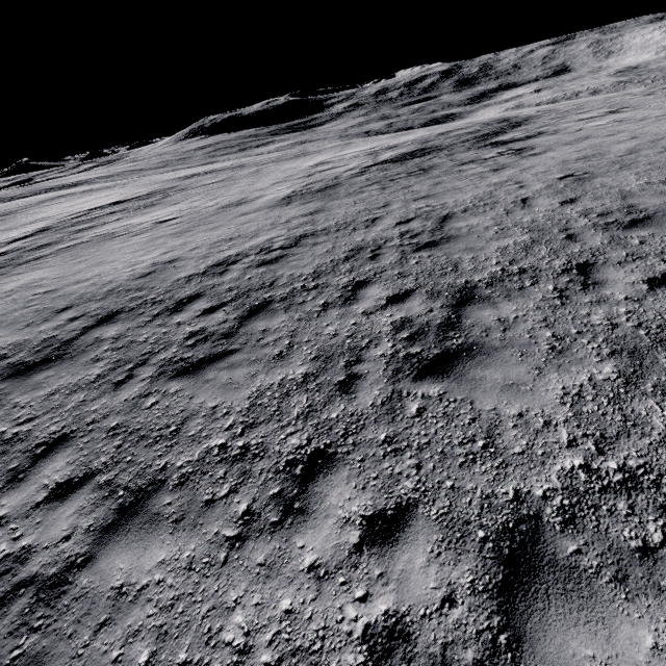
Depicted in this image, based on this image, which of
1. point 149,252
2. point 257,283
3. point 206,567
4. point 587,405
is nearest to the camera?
point 206,567

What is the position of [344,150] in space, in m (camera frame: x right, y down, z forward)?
(0.98, -14.97, 27.30)

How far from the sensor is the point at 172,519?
146 inches

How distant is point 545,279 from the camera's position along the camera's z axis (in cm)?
595

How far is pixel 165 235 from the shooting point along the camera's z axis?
13938mm

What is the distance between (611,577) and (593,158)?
13313mm

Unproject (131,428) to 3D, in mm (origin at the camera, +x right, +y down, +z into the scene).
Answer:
(-3012, 1424, 4980)

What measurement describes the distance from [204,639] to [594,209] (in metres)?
10.4

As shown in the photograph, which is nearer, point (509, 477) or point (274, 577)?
point (274, 577)

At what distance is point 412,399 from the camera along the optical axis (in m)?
4.41

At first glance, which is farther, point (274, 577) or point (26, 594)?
point (26, 594)

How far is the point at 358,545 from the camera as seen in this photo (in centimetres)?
316

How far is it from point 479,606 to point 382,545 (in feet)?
2.83

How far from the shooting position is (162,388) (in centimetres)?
558

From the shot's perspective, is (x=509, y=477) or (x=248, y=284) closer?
(x=509, y=477)

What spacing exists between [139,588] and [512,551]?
3496 mm

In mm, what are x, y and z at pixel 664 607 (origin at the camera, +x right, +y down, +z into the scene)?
(2440, 2018, 2451)

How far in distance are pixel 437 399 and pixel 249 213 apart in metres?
12.7

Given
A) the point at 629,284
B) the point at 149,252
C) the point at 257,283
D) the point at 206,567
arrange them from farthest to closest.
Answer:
1. the point at 149,252
2. the point at 257,283
3. the point at 629,284
4. the point at 206,567

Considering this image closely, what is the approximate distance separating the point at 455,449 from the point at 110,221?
2295 cm

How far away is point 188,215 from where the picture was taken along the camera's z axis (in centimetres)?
1655

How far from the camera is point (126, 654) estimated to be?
9.32 feet

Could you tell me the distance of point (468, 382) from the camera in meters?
4.45
